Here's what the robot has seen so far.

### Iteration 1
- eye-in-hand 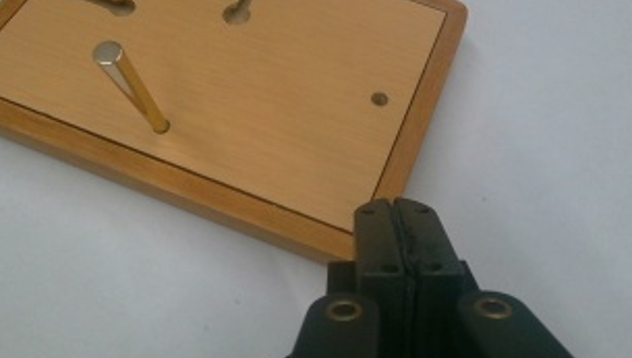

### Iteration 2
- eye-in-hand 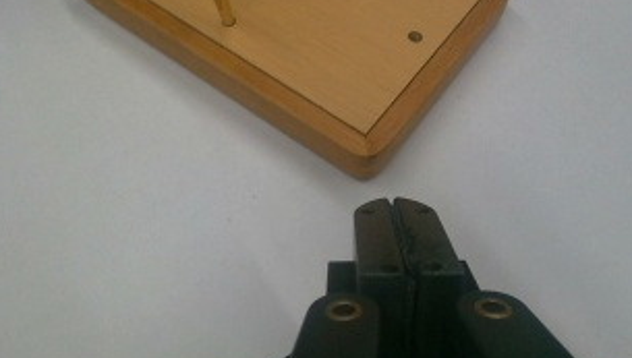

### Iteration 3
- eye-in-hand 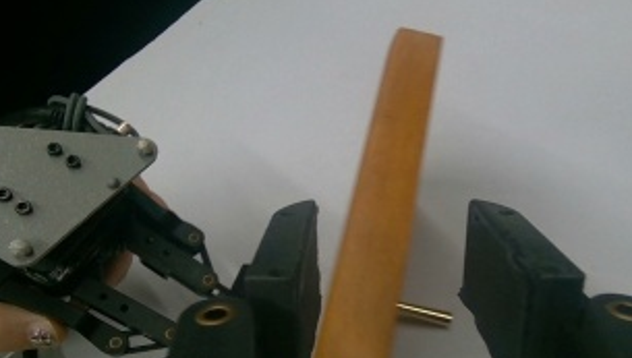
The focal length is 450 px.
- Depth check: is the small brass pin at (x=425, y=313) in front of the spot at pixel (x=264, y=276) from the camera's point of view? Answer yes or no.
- no
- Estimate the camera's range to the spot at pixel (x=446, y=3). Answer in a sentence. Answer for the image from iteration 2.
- I'd estimate 0.200 metres.
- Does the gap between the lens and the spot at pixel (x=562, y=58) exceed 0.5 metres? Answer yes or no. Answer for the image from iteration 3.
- no
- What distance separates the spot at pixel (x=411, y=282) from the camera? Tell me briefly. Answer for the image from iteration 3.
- Approximately 0.240 metres.
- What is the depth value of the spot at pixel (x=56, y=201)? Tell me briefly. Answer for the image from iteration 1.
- Depth: 0.174 metres.
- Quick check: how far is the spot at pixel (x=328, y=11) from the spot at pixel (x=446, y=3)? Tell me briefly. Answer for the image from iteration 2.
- roughly 0.053 metres
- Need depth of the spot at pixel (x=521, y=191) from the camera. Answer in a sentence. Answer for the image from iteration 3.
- It's about 0.246 metres away.
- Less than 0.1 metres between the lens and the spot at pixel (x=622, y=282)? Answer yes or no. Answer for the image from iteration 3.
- no
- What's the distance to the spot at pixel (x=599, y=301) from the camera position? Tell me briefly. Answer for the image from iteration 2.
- Estimated at 0.158 metres.
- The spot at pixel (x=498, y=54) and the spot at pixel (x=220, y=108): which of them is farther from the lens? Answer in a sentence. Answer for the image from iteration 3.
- The spot at pixel (x=220, y=108) sits farther back.
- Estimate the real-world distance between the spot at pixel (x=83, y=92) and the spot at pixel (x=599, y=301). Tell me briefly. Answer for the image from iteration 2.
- Just about 0.228 metres.
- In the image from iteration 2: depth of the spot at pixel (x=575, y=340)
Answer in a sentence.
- I'd say 0.152 metres.
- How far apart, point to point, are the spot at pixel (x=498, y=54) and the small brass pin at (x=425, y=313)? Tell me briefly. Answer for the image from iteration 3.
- About 0.191 metres, straight-line.
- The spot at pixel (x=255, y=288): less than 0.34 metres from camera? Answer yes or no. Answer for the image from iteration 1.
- yes
